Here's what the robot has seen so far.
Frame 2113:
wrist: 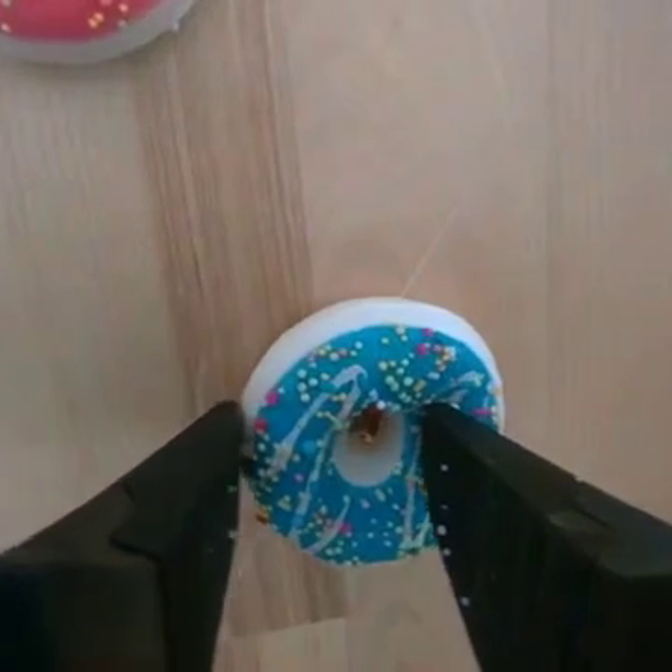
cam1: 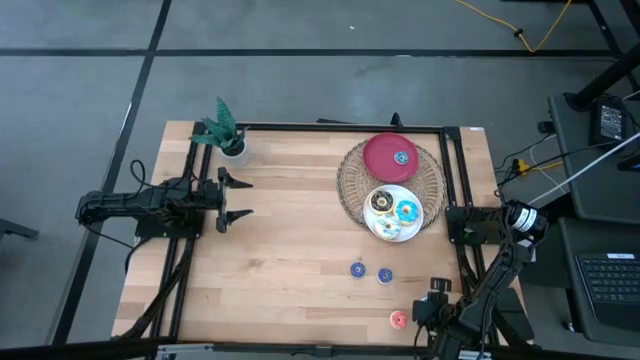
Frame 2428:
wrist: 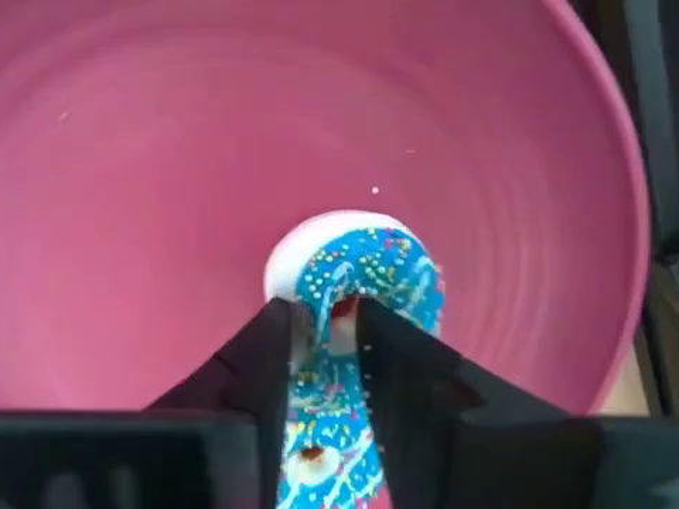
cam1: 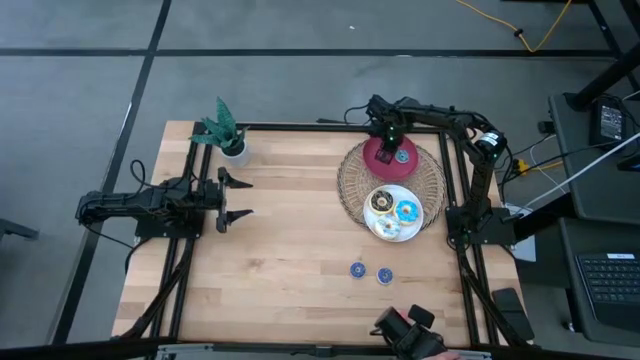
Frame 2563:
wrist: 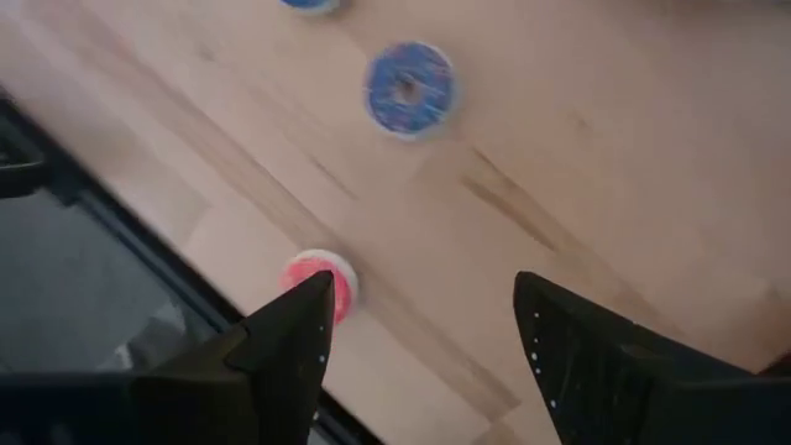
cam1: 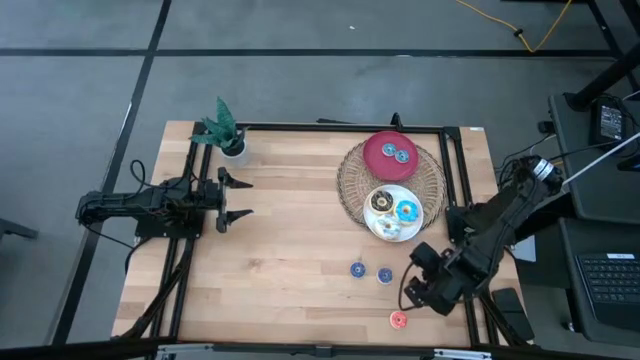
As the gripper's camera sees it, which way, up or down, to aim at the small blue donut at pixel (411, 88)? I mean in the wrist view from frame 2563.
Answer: Up, as the camera sees it.
